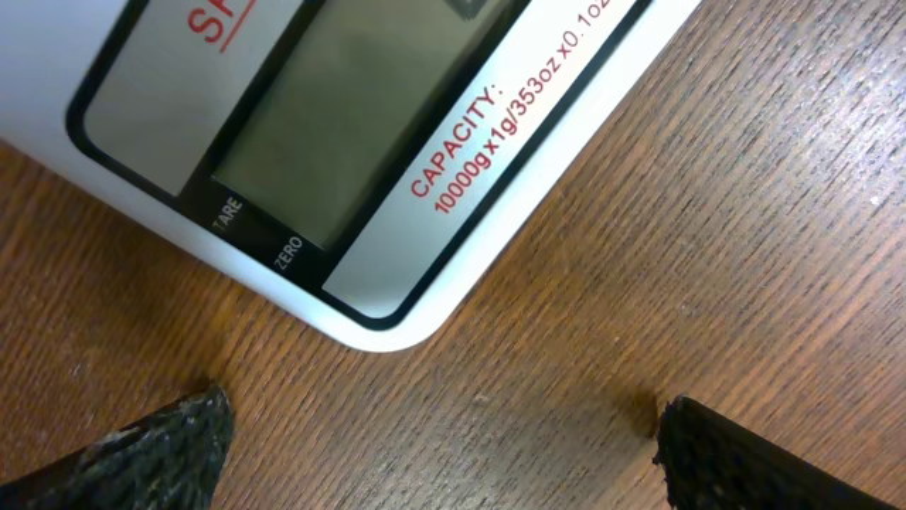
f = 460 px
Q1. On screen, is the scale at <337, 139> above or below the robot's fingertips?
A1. In the image, the scale at <337, 139> is above the robot's fingertips.

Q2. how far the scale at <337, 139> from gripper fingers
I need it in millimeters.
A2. My estimate: 60 millimeters.

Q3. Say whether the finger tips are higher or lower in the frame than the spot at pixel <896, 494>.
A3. The finger tips are higher in the frame.

